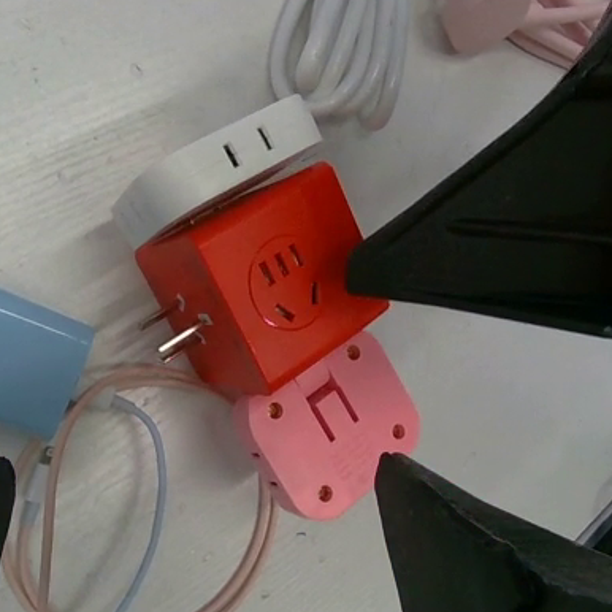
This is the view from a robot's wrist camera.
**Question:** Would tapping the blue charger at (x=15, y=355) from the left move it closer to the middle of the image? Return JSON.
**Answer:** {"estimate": "yes"}

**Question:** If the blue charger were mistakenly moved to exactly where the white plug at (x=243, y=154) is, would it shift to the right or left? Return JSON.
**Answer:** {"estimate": "right"}

